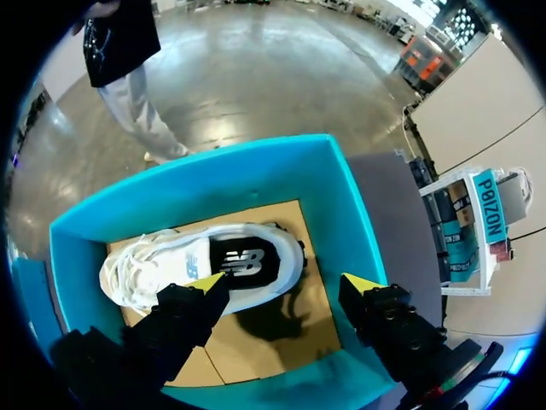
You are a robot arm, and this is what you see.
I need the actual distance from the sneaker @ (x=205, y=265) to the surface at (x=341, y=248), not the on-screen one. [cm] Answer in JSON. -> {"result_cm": 13.8}
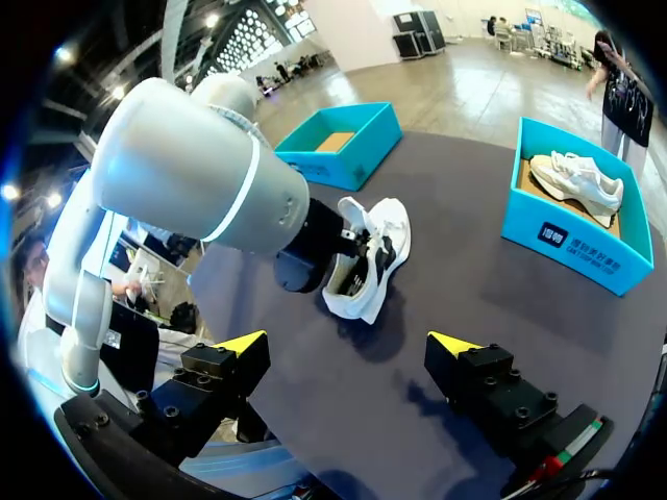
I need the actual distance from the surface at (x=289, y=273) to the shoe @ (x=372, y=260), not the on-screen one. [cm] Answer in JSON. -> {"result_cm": 16.3}
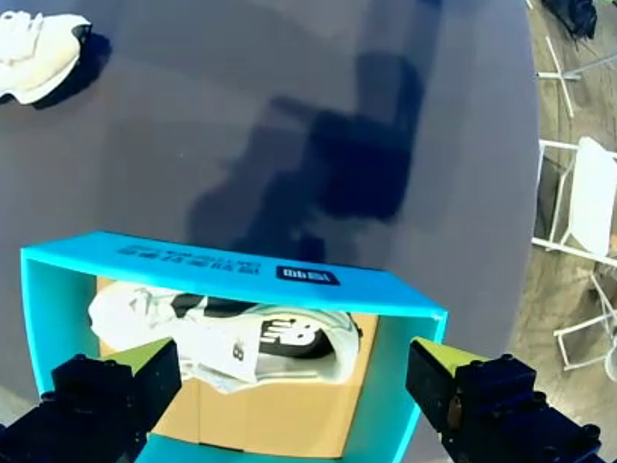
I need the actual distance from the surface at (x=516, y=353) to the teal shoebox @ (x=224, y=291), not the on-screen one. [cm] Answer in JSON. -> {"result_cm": 167.2}
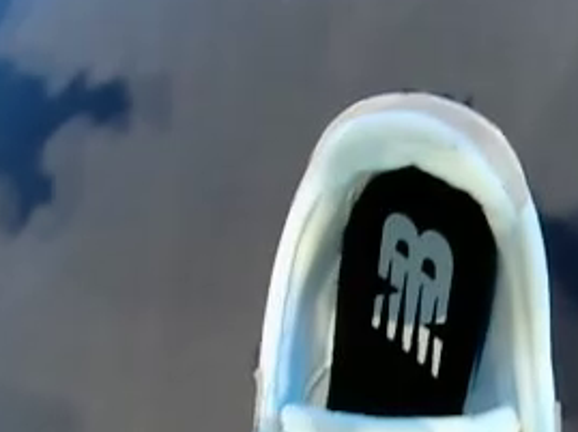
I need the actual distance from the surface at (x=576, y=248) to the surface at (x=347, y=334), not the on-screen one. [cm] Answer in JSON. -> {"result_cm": 11.7}
